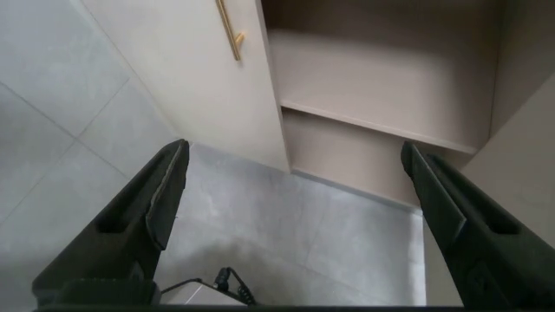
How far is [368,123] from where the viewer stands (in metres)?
0.55

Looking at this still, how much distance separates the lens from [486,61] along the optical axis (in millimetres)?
580

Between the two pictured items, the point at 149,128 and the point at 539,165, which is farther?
the point at 149,128

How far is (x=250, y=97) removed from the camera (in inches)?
23.66

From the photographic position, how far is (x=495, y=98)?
507 millimetres

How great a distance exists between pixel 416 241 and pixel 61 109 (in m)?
0.97

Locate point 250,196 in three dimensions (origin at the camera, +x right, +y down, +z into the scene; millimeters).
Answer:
(-84, 141, 965)

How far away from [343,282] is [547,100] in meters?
0.65

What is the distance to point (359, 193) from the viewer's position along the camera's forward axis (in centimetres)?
89.6

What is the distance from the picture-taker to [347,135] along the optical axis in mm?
852

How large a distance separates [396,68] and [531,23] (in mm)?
223

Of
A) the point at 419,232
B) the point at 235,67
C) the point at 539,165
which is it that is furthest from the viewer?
the point at 419,232

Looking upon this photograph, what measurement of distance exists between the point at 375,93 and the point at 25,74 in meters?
0.69

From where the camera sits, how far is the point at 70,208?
2.331 feet

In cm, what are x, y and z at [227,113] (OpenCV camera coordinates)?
(-11.7, -10.3, 70.2)

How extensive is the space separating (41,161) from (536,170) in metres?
0.85

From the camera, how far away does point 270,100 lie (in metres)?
0.58

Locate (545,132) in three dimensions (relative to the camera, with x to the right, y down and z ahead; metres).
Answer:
(0.288, -0.024, 0.298)

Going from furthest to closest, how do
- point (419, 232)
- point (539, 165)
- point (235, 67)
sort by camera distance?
point (419, 232), point (235, 67), point (539, 165)

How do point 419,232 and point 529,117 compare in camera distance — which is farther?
point 419,232

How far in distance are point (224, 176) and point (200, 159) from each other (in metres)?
0.12

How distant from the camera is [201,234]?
3.037 feet
